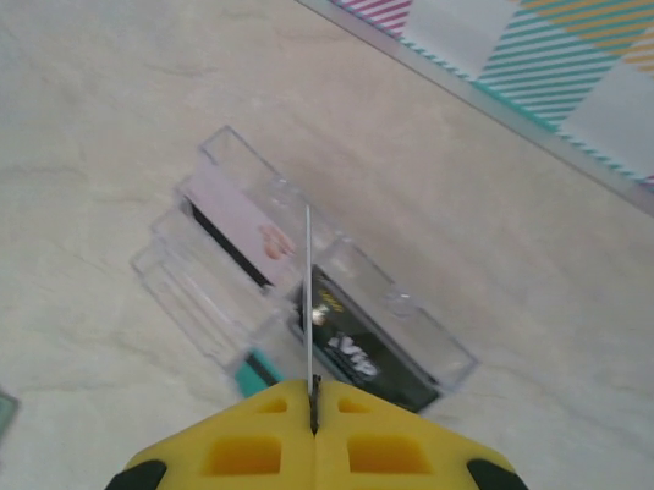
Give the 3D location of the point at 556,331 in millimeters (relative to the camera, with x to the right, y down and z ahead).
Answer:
(172, 65, 368)

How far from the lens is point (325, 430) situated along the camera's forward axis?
72mm

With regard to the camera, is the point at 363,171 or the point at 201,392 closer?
the point at 201,392

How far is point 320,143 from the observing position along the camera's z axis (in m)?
0.409

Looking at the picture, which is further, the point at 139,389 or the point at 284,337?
the point at 139,389

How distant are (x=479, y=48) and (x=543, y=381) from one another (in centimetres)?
28.6

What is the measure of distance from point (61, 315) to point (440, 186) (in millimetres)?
309

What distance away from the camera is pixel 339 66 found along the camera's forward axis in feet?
1.451

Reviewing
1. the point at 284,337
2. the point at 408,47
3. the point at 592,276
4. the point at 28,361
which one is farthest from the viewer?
the point at 408,47

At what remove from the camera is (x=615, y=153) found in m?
0.431

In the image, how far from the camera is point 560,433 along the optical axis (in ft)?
1.118

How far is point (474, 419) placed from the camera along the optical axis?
13.31 inches

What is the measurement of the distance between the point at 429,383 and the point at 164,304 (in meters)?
0.197

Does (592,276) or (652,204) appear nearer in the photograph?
(592,276)

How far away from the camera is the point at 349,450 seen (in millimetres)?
69

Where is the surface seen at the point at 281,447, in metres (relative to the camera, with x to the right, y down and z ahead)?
(-0.006, 0.029, 0.068)

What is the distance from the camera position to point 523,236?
0.395 meters

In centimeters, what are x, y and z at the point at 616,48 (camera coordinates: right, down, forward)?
(21.8, -14.8, 36.2)

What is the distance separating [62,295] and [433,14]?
38.9cm

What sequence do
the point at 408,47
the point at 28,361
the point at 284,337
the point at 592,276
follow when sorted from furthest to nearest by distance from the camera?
the point at 408,47, the point at 592,276, the point at 28,361, the point at 284,337

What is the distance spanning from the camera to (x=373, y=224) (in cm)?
38.6

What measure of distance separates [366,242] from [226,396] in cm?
15.3

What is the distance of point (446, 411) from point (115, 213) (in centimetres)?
28.6
